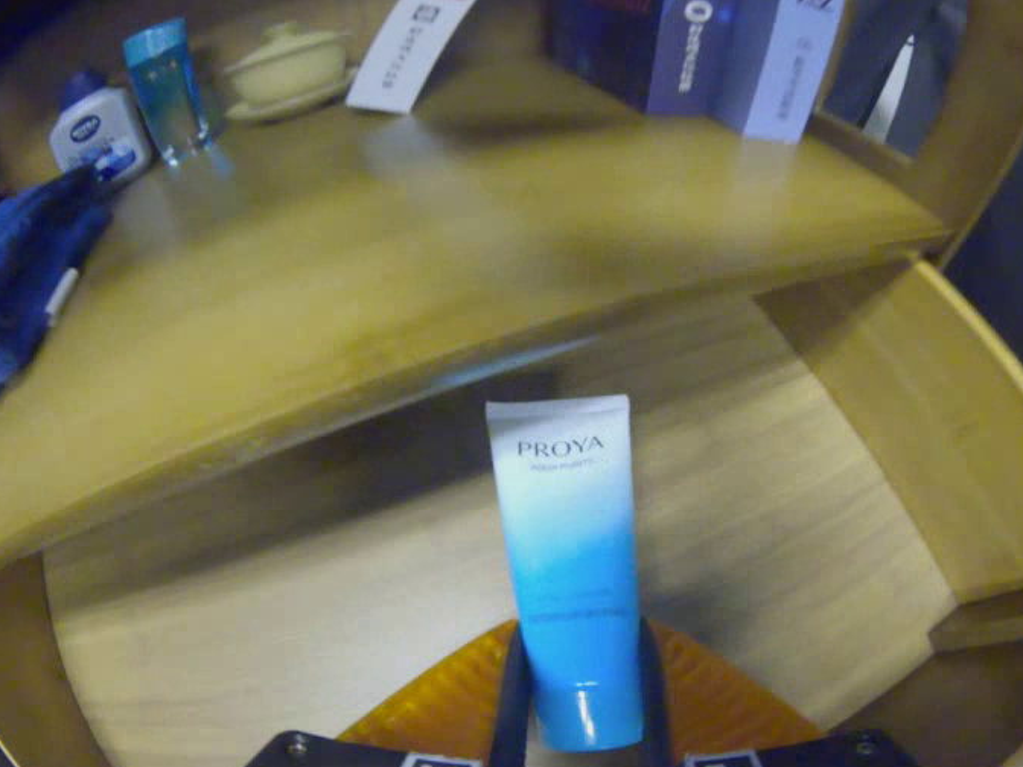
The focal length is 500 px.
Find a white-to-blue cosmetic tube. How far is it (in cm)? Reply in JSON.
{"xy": [568, 547], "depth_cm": 14.5}
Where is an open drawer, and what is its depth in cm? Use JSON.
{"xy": [242, 607], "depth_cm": 17.9}
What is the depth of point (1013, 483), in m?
0.143
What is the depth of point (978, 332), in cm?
13.8
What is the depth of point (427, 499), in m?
0.208
